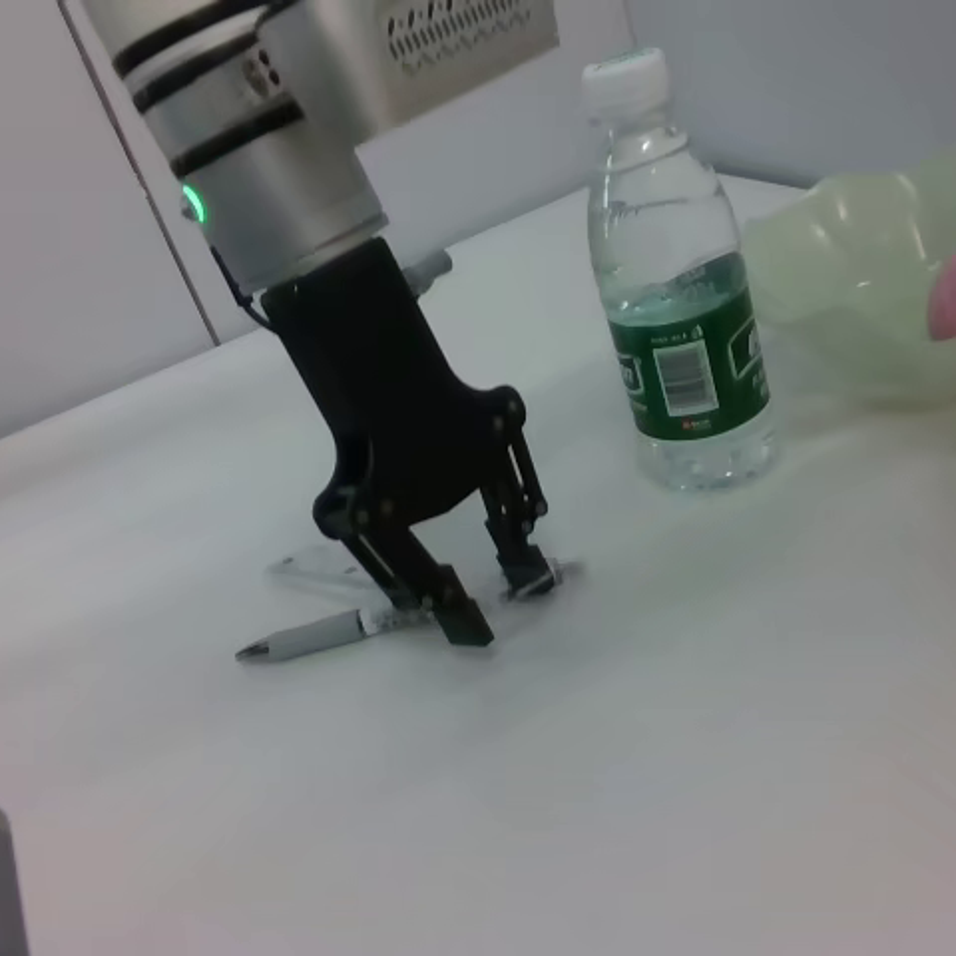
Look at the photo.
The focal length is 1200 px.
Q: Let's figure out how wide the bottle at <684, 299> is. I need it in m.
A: Around 0.058 m.
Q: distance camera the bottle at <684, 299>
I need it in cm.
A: Around 47.4 cm.
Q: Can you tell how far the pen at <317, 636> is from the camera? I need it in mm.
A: Around 493 mm.
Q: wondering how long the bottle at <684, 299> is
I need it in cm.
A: Around 17.9 cm.
